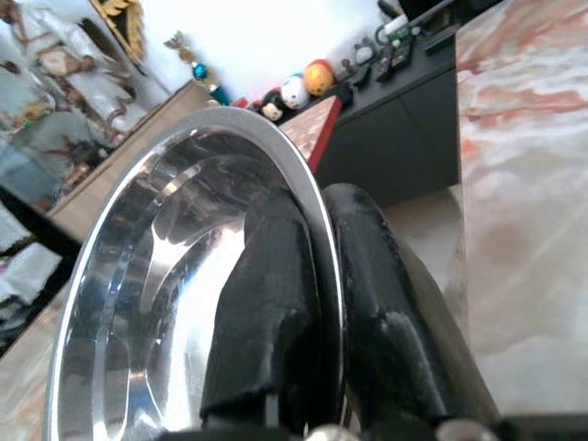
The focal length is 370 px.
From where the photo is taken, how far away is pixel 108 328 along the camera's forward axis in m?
0.167

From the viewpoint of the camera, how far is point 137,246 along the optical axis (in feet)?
0.560

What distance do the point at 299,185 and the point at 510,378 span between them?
14.8 cm

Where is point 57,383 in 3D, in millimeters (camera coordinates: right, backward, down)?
(-94, -149, 69)

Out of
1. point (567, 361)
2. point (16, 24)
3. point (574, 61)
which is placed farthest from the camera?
point (16, 24)

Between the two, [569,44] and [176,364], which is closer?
[176,364]

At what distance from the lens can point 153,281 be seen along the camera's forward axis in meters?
0.173

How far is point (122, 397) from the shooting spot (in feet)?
0.514

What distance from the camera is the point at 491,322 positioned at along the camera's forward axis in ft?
0.608

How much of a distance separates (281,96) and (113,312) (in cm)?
132.0

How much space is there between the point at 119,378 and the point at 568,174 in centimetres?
26.6

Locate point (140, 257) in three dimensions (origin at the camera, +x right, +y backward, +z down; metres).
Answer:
(-0.070, -0.172, 0.020)

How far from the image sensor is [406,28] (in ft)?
3.691

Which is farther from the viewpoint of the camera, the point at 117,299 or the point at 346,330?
the point at 117,299

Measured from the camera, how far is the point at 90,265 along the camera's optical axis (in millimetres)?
163

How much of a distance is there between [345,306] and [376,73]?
115.2 cm

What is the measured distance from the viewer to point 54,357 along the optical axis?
0.153 m

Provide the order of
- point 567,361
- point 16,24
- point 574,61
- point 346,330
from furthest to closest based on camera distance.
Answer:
point 16,24 → point 574,61 → point 567,361 → point 346,330

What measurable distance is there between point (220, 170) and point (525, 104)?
10.76 inches

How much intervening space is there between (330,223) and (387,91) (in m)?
0.980

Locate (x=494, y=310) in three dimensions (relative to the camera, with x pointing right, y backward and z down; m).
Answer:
(0.106, -0.188, 0.050)

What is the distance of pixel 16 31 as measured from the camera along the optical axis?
1.370 m

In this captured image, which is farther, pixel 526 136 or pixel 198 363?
pixel 526 136
